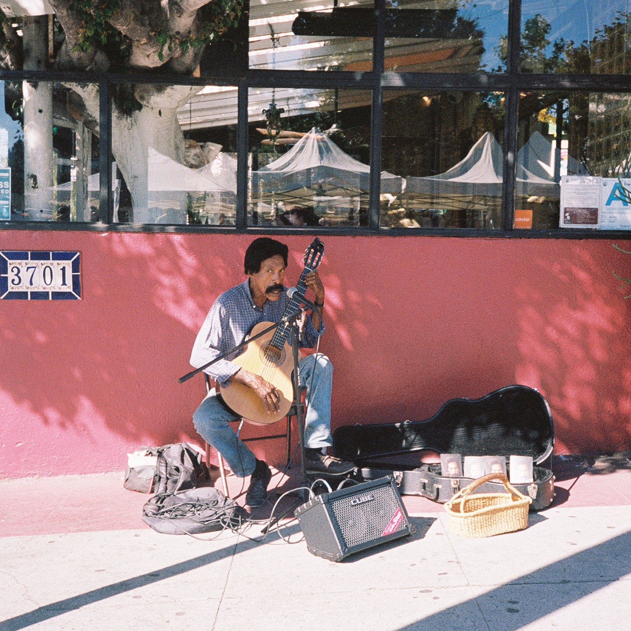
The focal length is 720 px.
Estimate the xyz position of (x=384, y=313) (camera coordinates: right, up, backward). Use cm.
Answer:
(49, 1, -510)

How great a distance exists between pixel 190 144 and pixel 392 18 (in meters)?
1.66

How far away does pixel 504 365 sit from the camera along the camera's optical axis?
518cm

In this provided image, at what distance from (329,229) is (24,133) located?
85.5 inches

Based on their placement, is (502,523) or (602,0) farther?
(602,0)

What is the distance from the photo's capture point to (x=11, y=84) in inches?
193

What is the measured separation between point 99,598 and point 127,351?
196cm

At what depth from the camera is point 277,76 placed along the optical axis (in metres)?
4.98

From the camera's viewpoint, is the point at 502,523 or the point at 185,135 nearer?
the point at 502,523

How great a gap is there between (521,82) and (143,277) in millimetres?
2964

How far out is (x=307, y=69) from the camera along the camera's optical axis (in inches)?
197

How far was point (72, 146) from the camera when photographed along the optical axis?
4949mm

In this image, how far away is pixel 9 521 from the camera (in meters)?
4.34

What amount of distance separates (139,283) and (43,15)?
1899mm

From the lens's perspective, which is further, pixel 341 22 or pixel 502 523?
pixel 341 22

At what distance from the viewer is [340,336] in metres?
5.08

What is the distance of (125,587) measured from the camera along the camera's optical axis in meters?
3.49

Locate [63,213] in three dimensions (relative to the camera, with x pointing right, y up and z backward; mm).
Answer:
(-1730, 700, -4973)

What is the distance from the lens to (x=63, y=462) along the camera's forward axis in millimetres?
5039

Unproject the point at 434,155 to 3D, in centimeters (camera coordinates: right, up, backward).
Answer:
(84, 113, -511)

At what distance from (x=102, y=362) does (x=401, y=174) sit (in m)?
2.47
